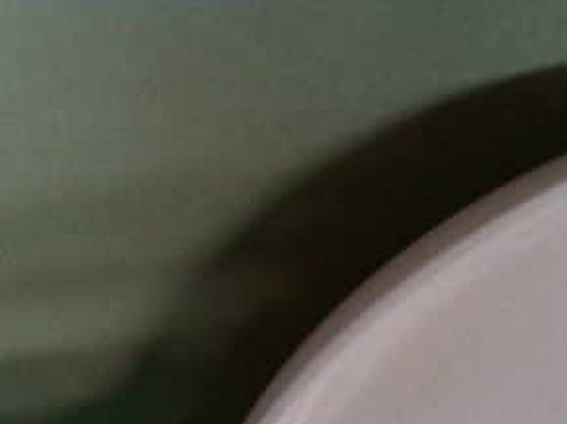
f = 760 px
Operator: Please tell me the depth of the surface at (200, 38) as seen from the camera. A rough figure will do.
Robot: 11 cm
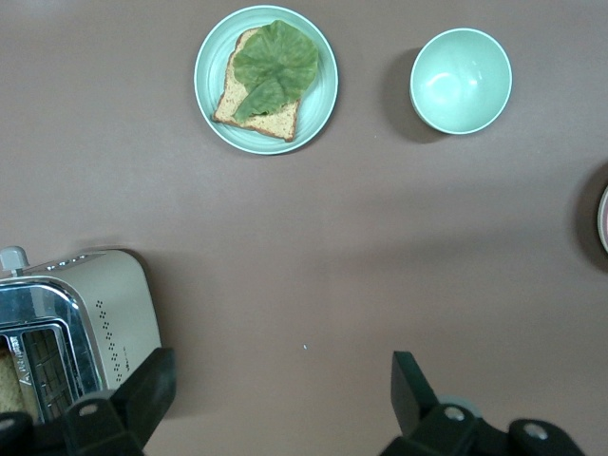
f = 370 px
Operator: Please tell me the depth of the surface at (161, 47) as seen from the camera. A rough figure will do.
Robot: 52 cm
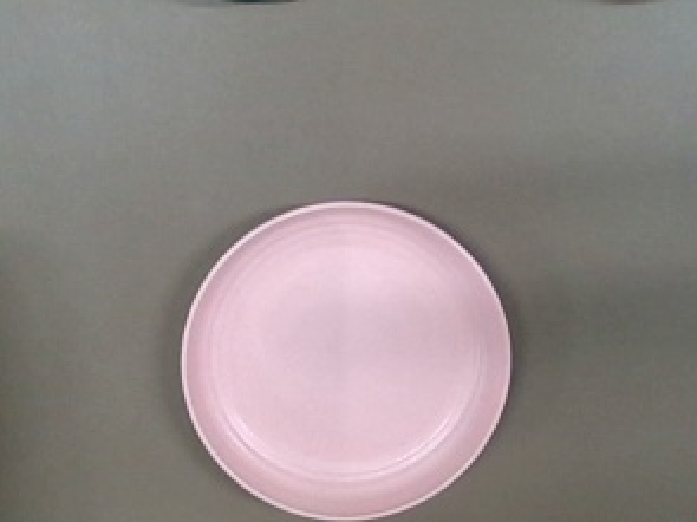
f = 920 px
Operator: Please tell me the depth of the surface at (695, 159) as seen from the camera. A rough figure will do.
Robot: 57 cm
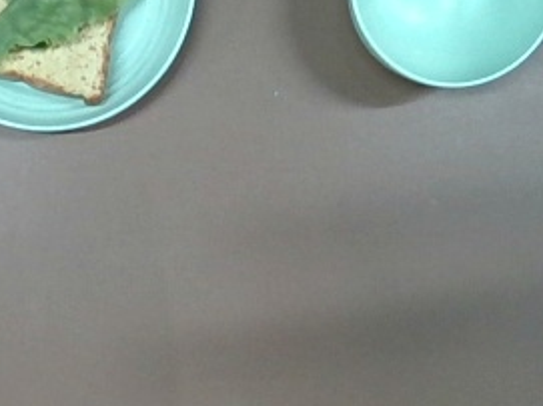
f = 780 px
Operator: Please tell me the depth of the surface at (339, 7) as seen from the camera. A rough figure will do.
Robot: 57 cm
